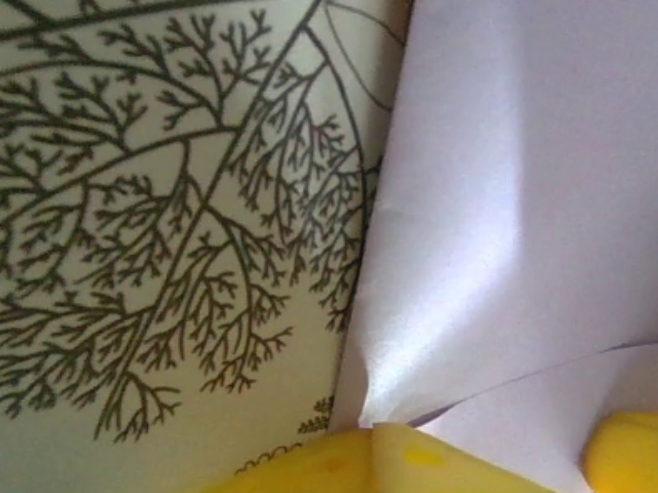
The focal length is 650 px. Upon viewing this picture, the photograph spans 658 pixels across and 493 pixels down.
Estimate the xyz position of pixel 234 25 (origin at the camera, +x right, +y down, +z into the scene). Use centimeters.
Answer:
(-0.8, -1.9, 5.5)

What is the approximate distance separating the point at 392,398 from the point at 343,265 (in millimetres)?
26

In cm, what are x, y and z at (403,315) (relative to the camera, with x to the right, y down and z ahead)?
(1.0, 0.9, 8.5)

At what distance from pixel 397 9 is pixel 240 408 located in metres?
0.05

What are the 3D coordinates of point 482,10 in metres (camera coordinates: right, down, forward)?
(0.017, -0.026, 0.069)

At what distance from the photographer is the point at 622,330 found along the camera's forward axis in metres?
0.13

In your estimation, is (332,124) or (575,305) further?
(575,305)

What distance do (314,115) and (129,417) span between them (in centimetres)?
3.6

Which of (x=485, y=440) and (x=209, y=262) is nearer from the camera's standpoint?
(x=209, y=262)

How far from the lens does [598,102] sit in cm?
8.9

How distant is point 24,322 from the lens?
56mm

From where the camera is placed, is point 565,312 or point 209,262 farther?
point 565,312

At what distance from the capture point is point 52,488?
66 mm

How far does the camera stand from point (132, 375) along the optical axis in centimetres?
6.5

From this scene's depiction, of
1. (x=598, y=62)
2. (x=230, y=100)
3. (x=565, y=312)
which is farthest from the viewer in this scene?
(x=565, y=312)

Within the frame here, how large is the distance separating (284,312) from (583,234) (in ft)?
0.18

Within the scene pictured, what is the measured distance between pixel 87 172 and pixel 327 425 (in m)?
0.05

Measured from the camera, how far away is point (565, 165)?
0.09 m

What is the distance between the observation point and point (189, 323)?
6.6cm

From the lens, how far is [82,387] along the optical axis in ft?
0.20

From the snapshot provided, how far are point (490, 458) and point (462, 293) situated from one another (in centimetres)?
4.4

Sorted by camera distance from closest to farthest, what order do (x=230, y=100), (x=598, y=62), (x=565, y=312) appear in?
1. (x=230, y=100)
2. (x=598, y=62)
3. (x=565, y=312)

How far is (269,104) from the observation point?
0.06 metres
